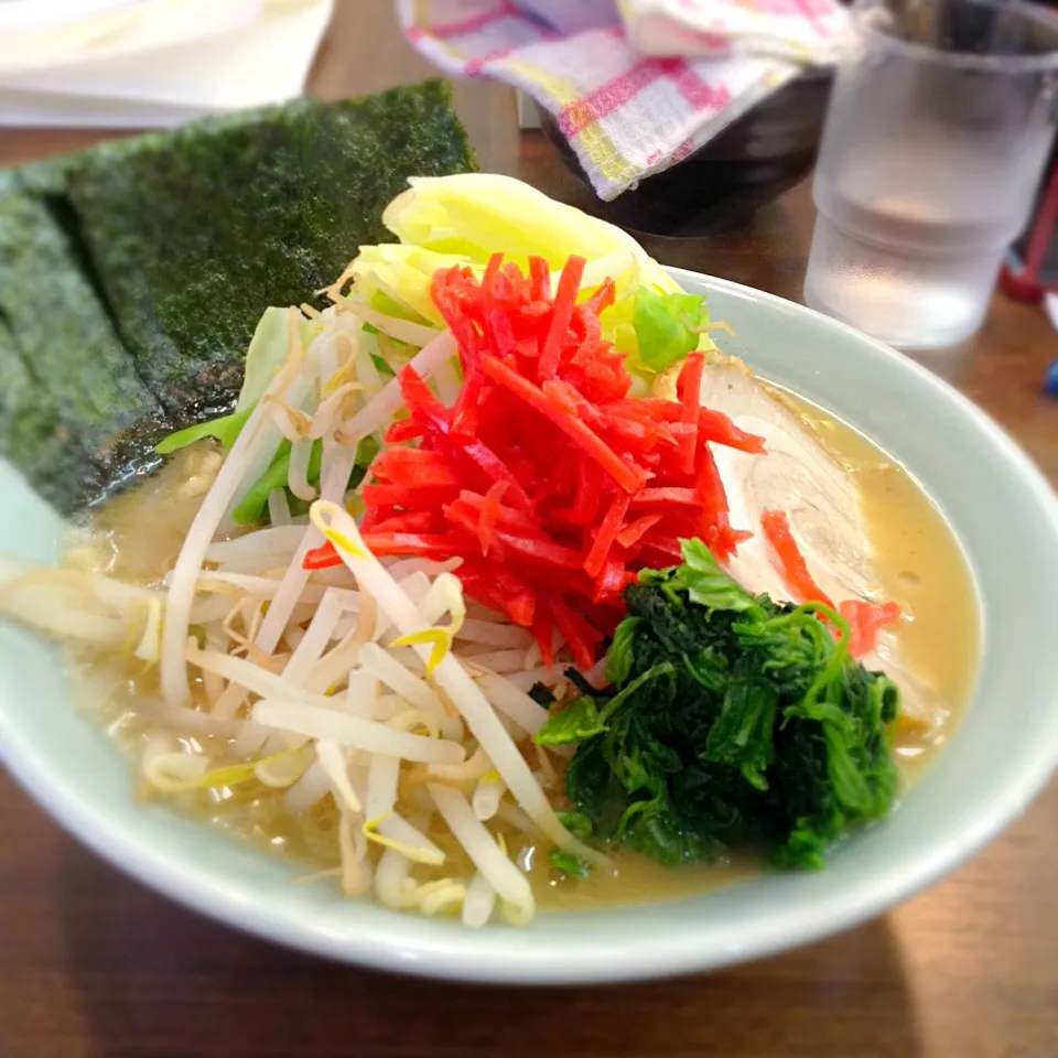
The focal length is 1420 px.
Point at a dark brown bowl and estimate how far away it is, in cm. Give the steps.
Location: (723, 165)
Edge pixels: (602, 216), (822, 126)
Apparent size = sqrt((822 - 602)**2 + (216 - 126)**2) = 238 px
Physical size ~ 6.8 cm
Distance from the camera = focal length * physical size / apparent size = 1420 * 6.8 / 238 = 40.6 cm
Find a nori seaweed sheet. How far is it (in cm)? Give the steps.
Location: (246, 220)
Edge pixels: (110, 303), (447, 98)
Apparent size = sqrt((447 - 110)**2 + (303 - 98)**2) = 394 px
Physical size ~ 9.0 cm
Distance from the camera = focal length * physical size / apparent size = 1420 * 9.0 / 394 = 32.4 cm
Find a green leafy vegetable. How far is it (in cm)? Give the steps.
Location: (730, 725)
Edge pixels: (571, 702), (888, 752)
Apparent size = sqrt((888 - 571)**2 + (752 - 702)**2) = 321 px
Physical size ~ 5.6 cm
Distance from the camera = focal length * physical size / apparent size = 1420 * 5.6 / 321 = 24.8 cm
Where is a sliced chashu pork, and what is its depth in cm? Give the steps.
Location: (805, 506)
Edge pixels: (709, 360), (930, 724)
Apparent size = sqrt((930 - 709)**2 + (724 - 360)**2) = 426 px
Physical size ~ 9.3 cm
Distance from the camera = focal length * physical size / apparent size = 1420 * 9.3 / 426 = 31.0 cm
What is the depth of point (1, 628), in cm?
26.3
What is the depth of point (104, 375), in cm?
31.1
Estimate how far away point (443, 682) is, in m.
0.260
